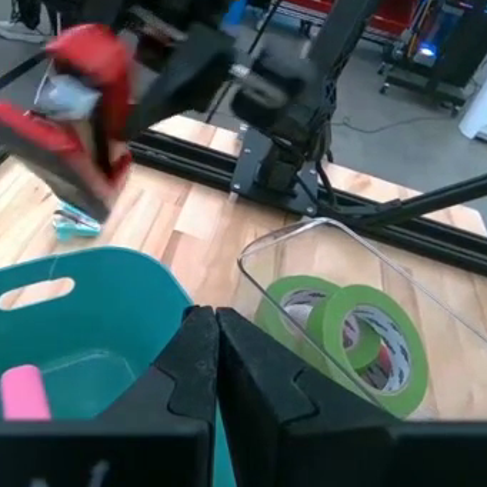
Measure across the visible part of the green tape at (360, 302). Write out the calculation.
Actual span ≈ 12.1 cm
Edges: (315, 309), (428, 379)
Span in the image = √((428 - 315)² + (379 - 309)²) = 133 px
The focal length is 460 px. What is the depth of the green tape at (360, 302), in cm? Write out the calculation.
Depth = focal length · actual span / span in the image = 460 · 12.1 / 133 = 41.8 cm
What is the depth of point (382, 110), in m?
3.327
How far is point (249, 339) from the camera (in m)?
0.087
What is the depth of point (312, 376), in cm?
7.1
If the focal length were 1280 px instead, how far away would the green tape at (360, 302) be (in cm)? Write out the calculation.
Depth = focal length · actual span / span in the image = 1280 · 12.1 / 133 = 116.5 cm
